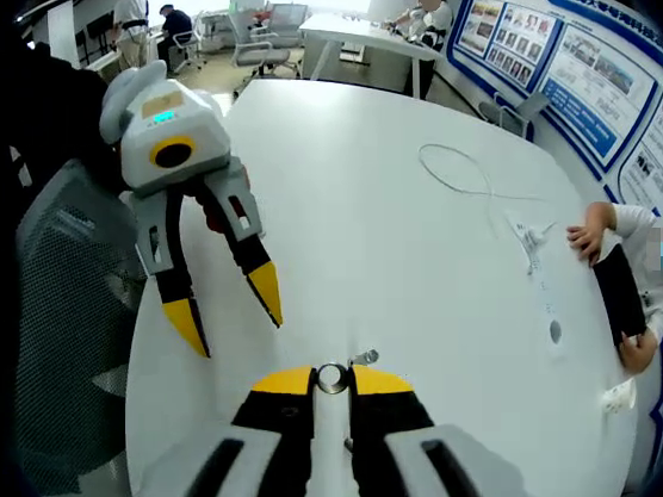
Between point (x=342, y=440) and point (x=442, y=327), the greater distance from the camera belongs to point (x=442, y=327).
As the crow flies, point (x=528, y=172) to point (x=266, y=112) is 28.1 in.
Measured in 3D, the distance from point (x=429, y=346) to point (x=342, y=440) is 5.5 in.
